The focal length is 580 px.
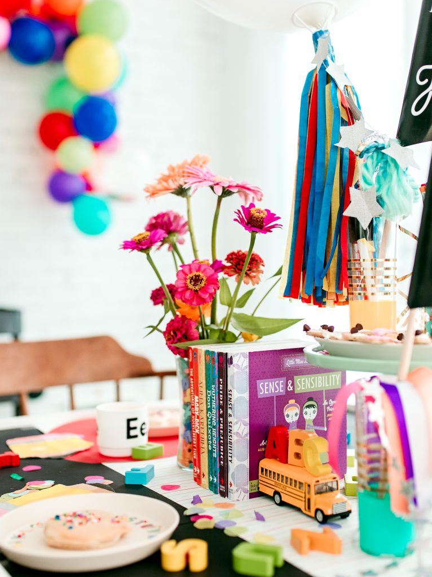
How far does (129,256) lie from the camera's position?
2.86m

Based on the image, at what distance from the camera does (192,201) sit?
3072 mm

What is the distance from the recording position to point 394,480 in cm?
56

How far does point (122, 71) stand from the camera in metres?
2.72

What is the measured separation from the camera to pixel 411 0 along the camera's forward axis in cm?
177

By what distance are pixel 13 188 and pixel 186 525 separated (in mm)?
2246

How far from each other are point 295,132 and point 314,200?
5.64 ft

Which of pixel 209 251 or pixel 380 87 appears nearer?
pixel 380 87

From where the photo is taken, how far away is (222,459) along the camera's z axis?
81 cm

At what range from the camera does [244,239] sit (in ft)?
9.19

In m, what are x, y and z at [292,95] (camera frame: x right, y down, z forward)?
(0.33, -0.83, 2.48)

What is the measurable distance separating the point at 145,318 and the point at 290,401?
7.10 ft

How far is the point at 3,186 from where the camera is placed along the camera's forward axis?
2608 millimetres

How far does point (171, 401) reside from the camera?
1546 millimetres

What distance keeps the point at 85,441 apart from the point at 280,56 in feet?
6.48

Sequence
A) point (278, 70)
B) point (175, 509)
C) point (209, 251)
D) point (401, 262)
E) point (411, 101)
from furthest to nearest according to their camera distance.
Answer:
point (209, 251), point (278, 70), point (401, 262), point (411, 101), point (175, 509)

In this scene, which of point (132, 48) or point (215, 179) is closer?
point (215, 179)

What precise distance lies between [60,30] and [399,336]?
246 cm

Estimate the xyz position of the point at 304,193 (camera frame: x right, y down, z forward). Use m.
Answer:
(0.14, -0.15, 0.92)

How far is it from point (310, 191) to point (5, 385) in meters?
1.06

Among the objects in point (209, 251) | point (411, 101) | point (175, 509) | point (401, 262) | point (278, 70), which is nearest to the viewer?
point (175, 509)

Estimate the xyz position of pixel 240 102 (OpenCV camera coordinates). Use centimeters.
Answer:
(12, -92, 287)

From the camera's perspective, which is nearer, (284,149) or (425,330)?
(425,330)
